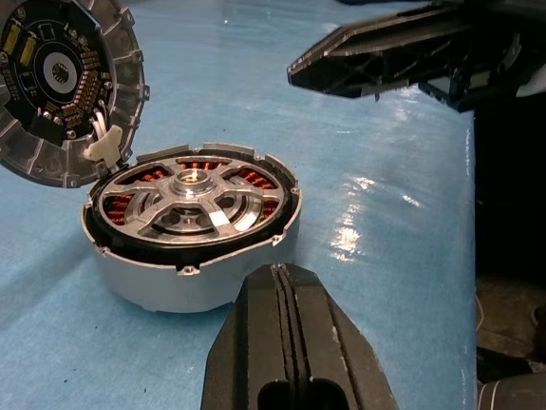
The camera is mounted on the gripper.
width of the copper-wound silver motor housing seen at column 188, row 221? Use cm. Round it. Just about 9 centimetres.
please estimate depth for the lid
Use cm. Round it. Close to 14 centimetres.
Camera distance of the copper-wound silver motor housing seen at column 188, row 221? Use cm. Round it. Around 16 centimetres.
